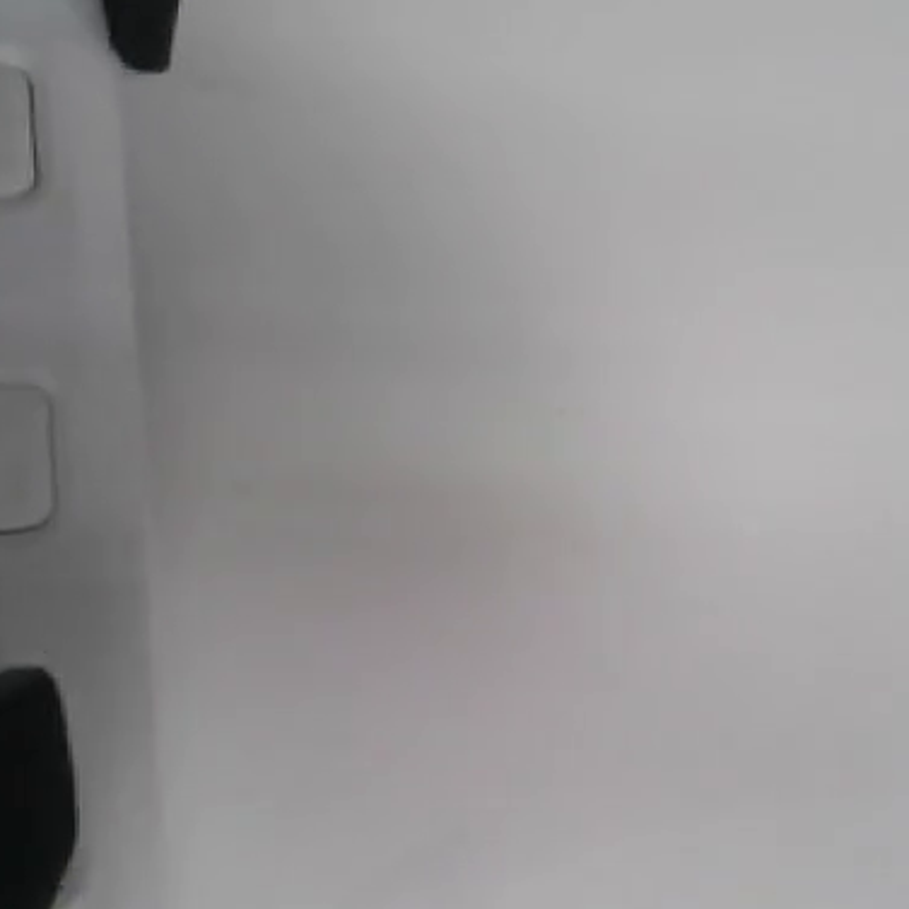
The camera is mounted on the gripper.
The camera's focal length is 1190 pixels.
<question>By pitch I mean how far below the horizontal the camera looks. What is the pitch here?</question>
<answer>72°</answer>
